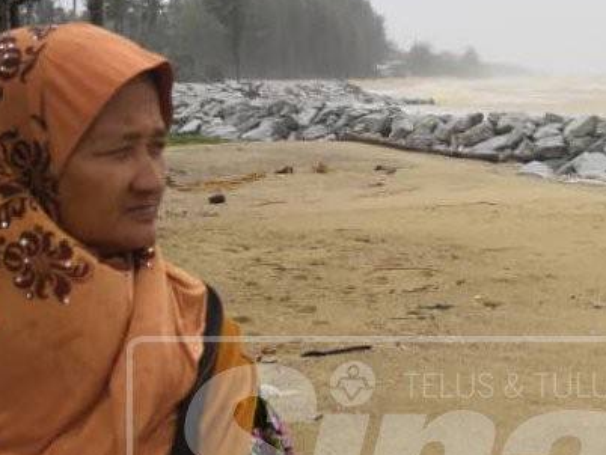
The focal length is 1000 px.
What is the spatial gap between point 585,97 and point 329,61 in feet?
87.2

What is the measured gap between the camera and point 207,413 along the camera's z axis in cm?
135

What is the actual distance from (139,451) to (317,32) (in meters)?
60.5

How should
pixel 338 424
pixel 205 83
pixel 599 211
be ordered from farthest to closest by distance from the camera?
pixel 205 83, pixel 599 211, pixel 338 424

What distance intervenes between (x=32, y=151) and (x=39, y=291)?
0.18m

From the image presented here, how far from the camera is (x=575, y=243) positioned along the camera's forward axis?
7.24 metres

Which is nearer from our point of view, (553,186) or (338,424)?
(338,424)

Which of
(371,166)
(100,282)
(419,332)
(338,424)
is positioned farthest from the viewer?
(371,166)

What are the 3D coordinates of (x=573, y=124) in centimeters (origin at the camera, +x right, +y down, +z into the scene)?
(399, -152, 1445)

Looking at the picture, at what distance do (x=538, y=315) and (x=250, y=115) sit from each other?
16280mm

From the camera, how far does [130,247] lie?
1347mm

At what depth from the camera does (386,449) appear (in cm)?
356

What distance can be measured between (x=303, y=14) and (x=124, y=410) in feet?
197

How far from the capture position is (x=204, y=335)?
139 centimetres

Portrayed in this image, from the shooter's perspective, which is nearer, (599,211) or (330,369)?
(330,369)

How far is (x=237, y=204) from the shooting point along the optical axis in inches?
387

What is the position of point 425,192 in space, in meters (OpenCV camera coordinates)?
(1.29, -0.37, 10.41)

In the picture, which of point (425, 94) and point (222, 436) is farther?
point (425, 94)

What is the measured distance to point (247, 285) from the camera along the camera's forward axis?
19.5 feet

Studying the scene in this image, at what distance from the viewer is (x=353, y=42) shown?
6452 centimetres

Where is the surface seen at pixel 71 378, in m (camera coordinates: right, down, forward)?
(-0.28, 0.18, 1.24)

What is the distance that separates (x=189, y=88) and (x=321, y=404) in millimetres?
28771

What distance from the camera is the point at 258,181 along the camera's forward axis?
11.7 m
